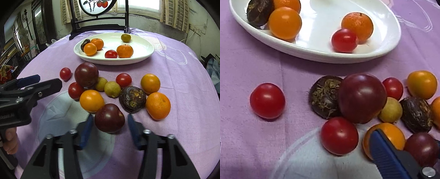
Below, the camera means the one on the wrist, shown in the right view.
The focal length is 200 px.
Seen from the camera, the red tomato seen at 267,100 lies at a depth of 15 centimetres.
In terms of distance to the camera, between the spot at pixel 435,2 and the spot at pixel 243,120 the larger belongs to the spot at pixel 435,2.
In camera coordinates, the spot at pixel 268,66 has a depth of 20 centimetres.
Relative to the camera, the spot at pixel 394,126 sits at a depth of 17 centimetres.
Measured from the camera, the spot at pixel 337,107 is 18 centimetres away.
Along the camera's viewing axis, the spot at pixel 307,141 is 17 centimetres out.
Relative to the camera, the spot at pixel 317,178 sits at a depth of 15 centimetres.
